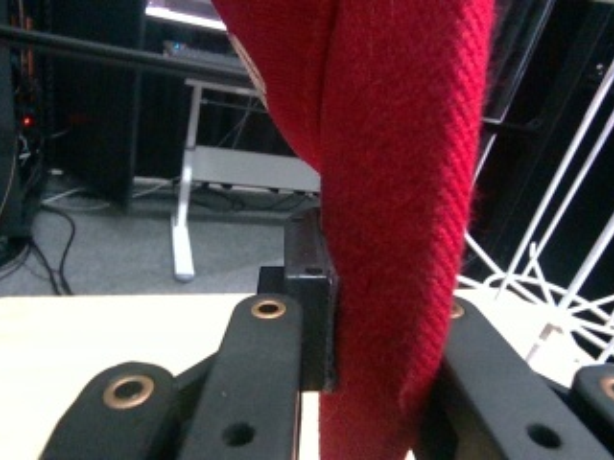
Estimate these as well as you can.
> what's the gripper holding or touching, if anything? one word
Fabric
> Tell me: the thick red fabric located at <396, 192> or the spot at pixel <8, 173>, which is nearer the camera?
thick red fabric located at <396, 192>
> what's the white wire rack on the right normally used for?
It's normally used for holding or hanging things.
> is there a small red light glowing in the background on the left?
Yes, there is.
